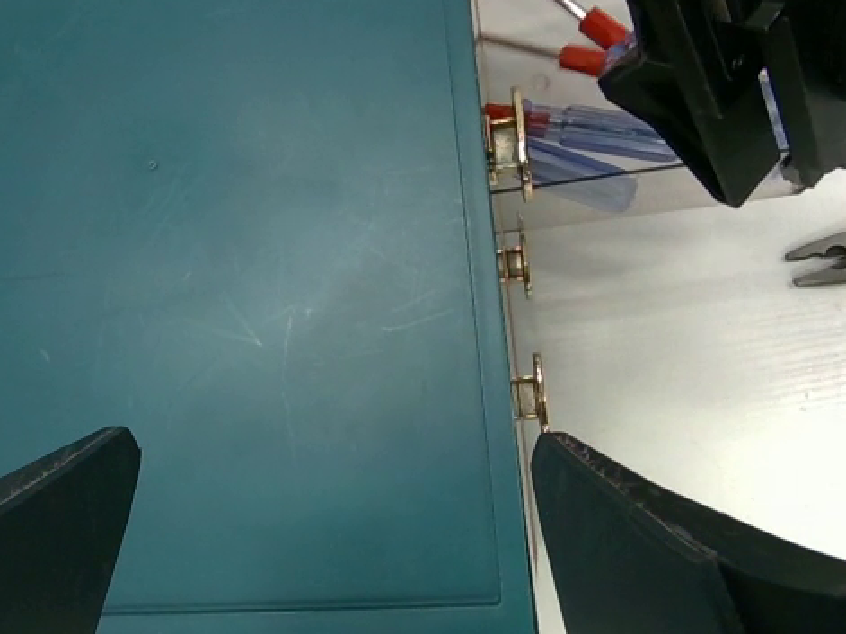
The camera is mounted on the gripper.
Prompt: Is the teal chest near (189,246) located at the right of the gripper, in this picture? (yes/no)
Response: No

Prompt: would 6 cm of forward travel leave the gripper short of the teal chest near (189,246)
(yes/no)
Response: Yes

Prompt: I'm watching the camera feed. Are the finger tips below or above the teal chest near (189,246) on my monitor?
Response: Below

